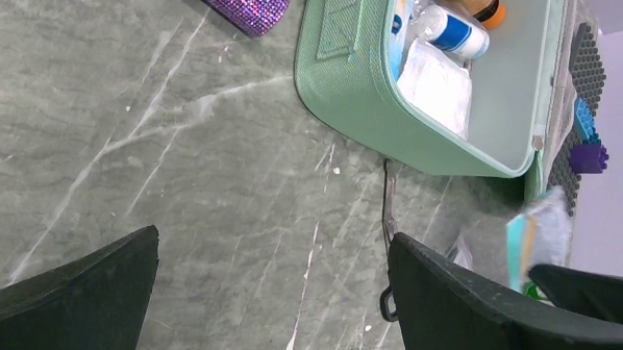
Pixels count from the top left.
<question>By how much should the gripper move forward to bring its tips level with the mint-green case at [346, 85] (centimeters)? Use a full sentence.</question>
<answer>The remaining forward travel before the fingers are even with the mint-green case at [346, 85] is 13.2 cm.</answer>
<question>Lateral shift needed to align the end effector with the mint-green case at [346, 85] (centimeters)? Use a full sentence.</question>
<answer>For the fingers to line up with the mint-green case at [346, 85], the hand should shift 4.1 cm to the right.</answer>
